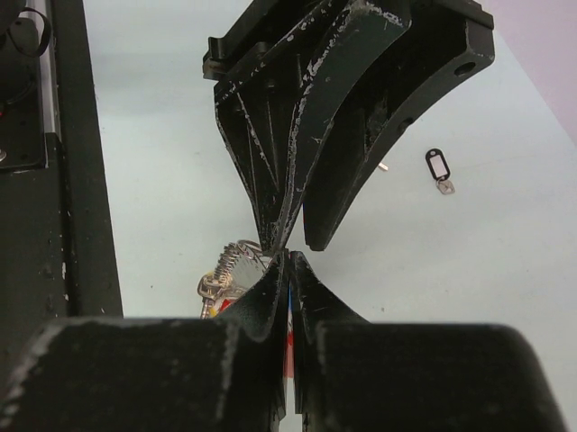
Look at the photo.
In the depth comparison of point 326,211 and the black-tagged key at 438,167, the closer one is point 326,211.
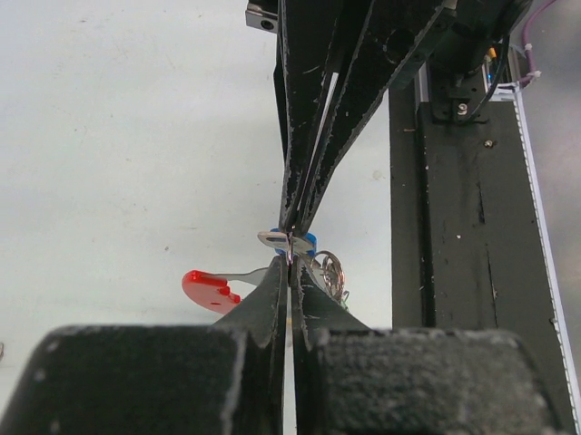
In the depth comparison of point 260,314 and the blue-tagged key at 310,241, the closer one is point 260,314.
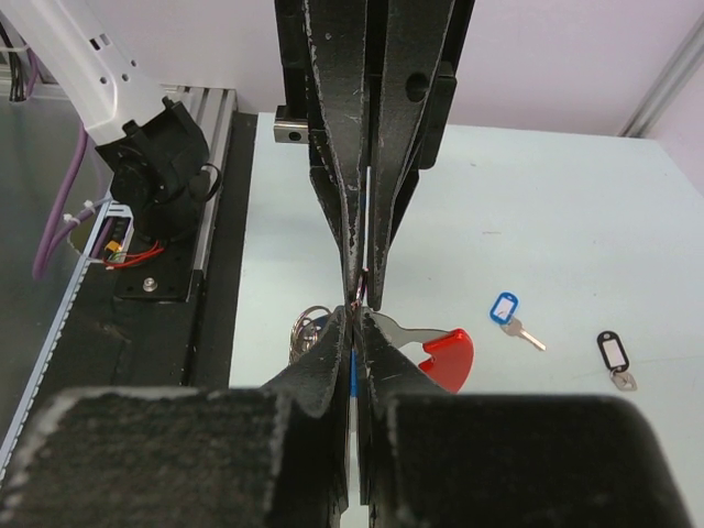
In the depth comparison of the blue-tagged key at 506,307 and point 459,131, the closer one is the blue-tagged key at 506,307.
